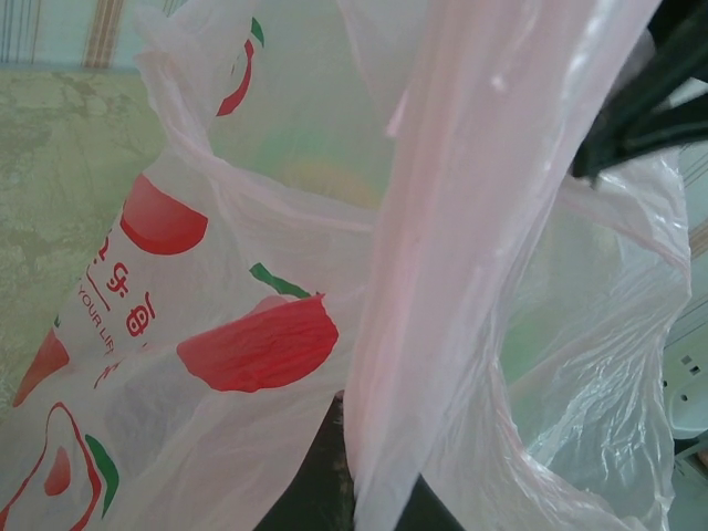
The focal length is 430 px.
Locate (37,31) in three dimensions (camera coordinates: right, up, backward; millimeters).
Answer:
(-365, 270, -498)

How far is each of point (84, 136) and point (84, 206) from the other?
11.3 centimetres

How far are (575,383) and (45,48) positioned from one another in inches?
25.82

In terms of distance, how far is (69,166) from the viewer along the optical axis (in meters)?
0.413

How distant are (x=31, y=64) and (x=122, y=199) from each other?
0.783ft

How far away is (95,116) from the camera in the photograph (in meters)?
0.488

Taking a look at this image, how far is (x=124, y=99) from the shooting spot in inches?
21.41

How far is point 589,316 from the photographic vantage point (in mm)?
151

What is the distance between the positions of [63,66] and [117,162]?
0.633 ft

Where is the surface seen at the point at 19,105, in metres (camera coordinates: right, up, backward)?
(-0.335, 0.159, -0.432)

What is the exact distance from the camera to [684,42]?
0.305ft

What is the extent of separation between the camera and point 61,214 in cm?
37.0

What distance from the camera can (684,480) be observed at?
676 millimetres

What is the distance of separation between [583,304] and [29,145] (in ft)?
1.568

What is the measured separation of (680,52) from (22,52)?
644 mm

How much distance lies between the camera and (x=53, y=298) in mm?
316

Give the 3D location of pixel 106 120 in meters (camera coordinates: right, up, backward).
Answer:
(-0.281, 0.165, -0.495)

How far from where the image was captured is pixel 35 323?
0.296 m
